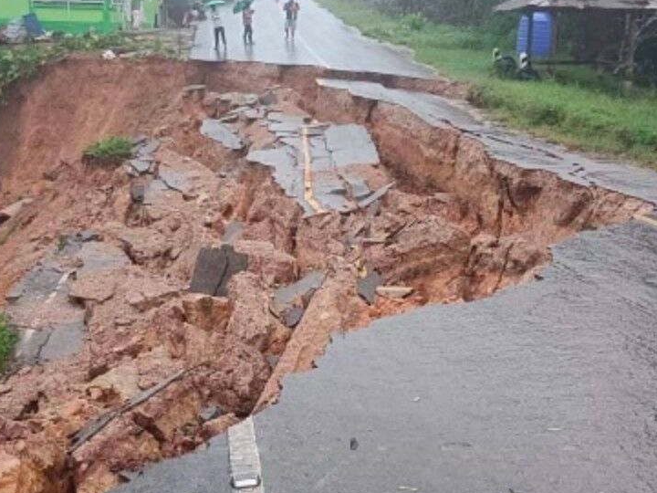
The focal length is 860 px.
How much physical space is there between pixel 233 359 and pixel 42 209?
11.7m

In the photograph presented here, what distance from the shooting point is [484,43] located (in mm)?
28424

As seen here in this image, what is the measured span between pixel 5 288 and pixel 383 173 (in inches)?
235

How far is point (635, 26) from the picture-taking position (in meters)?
20.5

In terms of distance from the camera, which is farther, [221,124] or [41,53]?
[41,53]

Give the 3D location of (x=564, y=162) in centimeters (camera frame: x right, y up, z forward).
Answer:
(313, 111, 1194)

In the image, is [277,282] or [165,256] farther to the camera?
[165,256]

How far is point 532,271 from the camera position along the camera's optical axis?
8.38m

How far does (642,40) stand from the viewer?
22.2m

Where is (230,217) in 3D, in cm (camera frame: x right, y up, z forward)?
(-154, 45, 1344)

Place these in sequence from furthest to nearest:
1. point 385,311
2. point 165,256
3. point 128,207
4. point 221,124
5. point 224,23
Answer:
point 224,23, point 221,124, point 128,207, point 165,256, point 385,311

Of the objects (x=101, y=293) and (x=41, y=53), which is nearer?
(x=101, y=293)

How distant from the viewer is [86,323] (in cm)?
959

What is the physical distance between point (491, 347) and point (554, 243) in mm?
3403

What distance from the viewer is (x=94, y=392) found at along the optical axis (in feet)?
21.3

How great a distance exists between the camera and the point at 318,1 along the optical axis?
59.6m

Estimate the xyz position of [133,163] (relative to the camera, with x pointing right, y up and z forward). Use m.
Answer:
(-3.80, 1.62, 16.63)

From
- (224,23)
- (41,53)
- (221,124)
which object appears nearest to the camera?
(221,124)

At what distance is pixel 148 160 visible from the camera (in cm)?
1680

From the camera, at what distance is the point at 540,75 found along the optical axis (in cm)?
2080

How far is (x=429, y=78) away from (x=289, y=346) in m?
13.3

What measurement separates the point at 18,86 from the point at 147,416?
60.3 ft

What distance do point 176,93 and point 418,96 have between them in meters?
6.22
